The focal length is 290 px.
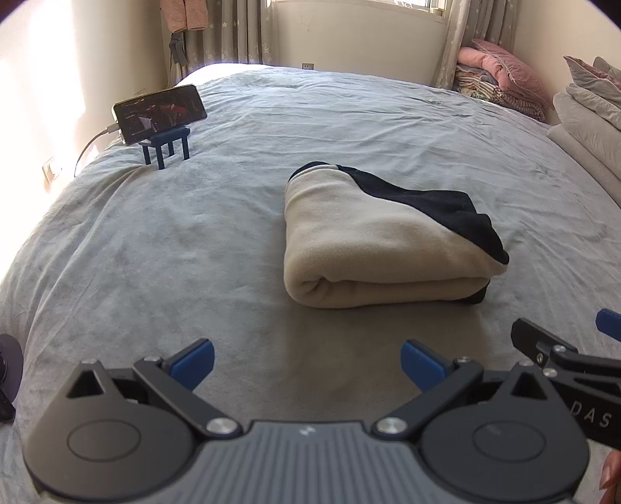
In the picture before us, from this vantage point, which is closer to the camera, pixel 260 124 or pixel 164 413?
pixel 164 413

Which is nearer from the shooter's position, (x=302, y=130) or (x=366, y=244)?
(x=366, y=244)

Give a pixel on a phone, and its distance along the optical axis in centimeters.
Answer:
[159,112], 37.3 centimeters

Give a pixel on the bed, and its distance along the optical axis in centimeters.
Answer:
[155,240], 28.0 centimeters

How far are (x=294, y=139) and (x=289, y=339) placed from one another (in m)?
0.37

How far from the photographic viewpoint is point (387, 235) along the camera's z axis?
0.21 metres

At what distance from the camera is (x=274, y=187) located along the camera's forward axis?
0.35 metres

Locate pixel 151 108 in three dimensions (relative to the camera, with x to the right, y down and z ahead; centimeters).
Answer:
(-24.9, -26.5, 36.2)

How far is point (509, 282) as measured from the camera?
0.867 ft

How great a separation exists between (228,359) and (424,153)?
1.543 ft

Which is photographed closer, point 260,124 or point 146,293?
point 146,293

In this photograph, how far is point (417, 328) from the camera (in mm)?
228

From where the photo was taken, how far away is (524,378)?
74 mm

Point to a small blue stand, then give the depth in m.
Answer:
[171,136], 0.389 m

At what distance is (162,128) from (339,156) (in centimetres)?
28.8

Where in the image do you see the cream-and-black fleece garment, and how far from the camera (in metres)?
(384, 248), 0.205 metres

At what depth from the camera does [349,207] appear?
0.800 ft

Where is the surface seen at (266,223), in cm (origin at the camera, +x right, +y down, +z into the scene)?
(-4.3, -5.3, 30.6)

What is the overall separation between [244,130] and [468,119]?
67.3 cm

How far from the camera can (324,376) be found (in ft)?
0.65

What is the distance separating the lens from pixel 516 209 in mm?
367
